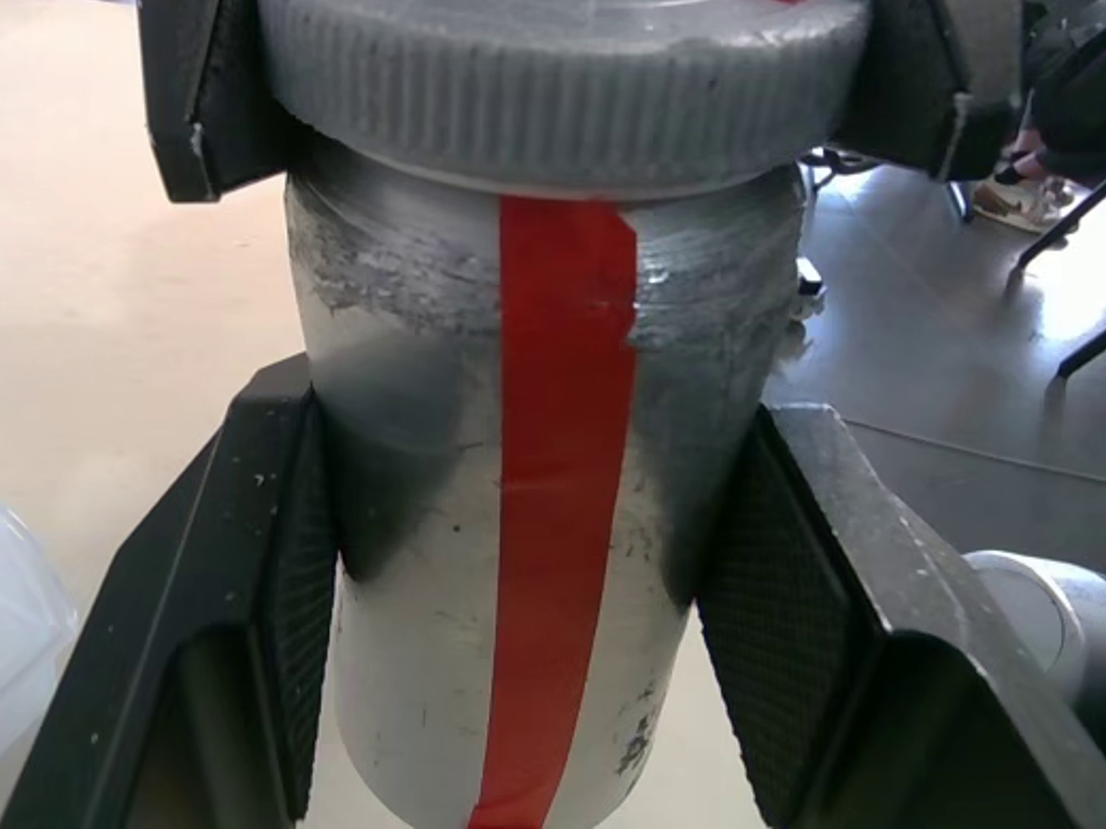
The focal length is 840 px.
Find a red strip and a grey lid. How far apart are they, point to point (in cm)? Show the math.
Red strip: at (568, 254), depth ≈ 5.8 cm
Grey lid: at (688, 96), depth ≈ 5.3 cm
Offset in the image plane ≈ 1.2 cm
Depth offset = 5.8 − 5.3 = 0.5 cm
Straight-line distance = √(offset in the image plane² + depth offset²) = √(1.2² + 0.5²) = 1.3 cm
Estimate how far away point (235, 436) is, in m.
0.073
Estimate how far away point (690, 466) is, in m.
0.069
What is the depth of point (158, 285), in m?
0.309
